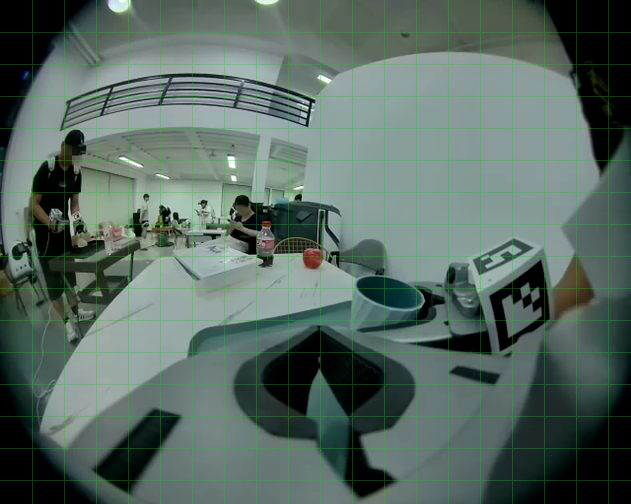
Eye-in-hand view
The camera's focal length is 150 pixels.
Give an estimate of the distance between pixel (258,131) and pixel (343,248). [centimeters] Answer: about 255 centimetres
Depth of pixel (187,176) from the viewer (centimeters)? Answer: about 394 centimetres
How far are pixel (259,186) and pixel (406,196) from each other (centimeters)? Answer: about 235 centimetres
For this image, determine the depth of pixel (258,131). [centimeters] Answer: about 213 centimetres
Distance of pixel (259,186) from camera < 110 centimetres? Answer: no
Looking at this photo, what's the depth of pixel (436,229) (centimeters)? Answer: about 93 centimetres
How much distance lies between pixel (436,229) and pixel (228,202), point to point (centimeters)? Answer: about 579 centimetres
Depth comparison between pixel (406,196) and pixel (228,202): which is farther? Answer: pixel (228,202)
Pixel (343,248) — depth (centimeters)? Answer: about 179 centimetres
